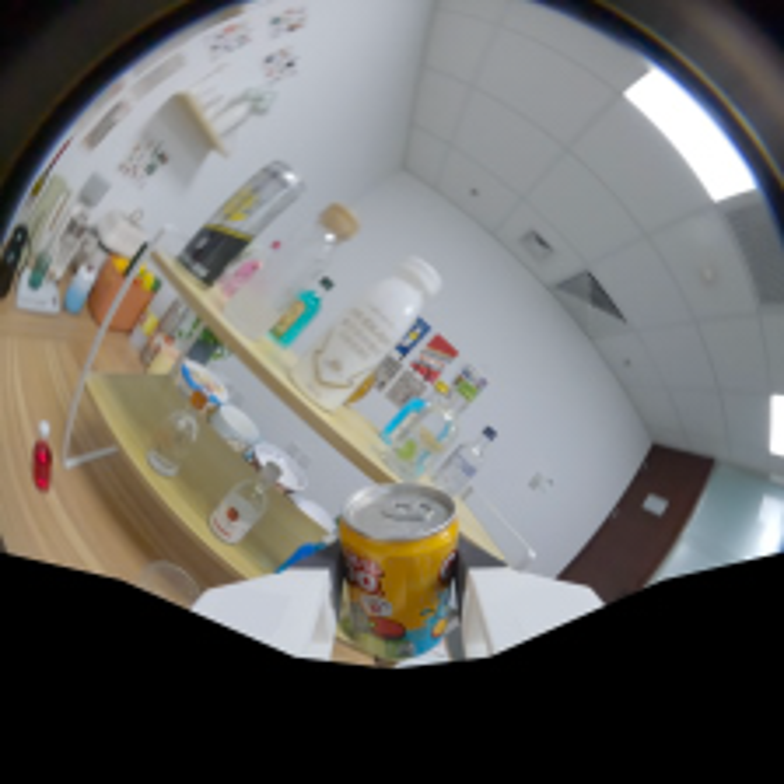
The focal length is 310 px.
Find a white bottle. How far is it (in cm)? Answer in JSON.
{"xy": [355, 348], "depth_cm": 23.4}
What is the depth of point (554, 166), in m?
1.087
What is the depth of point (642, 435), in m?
2.266
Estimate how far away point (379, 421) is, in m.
2.074
